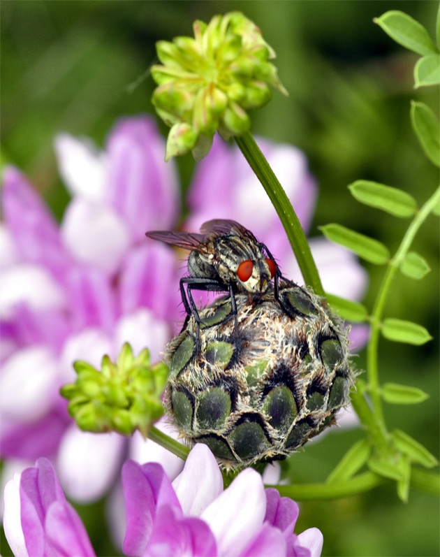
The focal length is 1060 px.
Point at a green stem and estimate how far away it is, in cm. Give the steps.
Position in the image: (281, 210)
Edges: (244, 134), (323, 295)
Apparent span = sqrt((323 - 244)**2 + (295 - 134)**2) = 179 px
True span ~ 1.3 cm
Distance from the camera = focal length * true span / apparent span = 1060 * 1.3 / 179 = 7.7 cm
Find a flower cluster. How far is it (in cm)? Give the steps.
Position in the image: (163, 514)
Edges: (7, 509), (320, 534)
Apparent span = sqrt((320 - 7)**2 + (534 - 509)**2) = 314 px
True span ~ 2.1 cm
Distance from the camera = focal length * true span / apparent span = 1060 * 2.1 / 314 = 7.1 cm
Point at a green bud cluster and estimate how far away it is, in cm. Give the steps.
Position in the image: (211, 82)
Edges: (165, 158), (252, 23)
Apparent span = sqrt((252 - 165)**2 + (158 - 23)**2) = 161 px
True span ~ 1.1 cm
Distance from the camera = focal length * true span / apparent span = 1060 * 1.1 / 161 = 7.2 cm
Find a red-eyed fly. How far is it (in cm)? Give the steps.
Position in the image: (223, 262)
Edges: (146, 234), (279, 277)
Apparent span = sqrt((279 - 146)**2 + (277 - 234)**2) = 140 px
True span ~ 1.1 cm
Distance from the camera = focal length * true span / apparent span = 1060 * 1.1 / 140 = 8.3 cm
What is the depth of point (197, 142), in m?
0.072
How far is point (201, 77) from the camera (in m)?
0.073
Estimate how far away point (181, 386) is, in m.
0.076
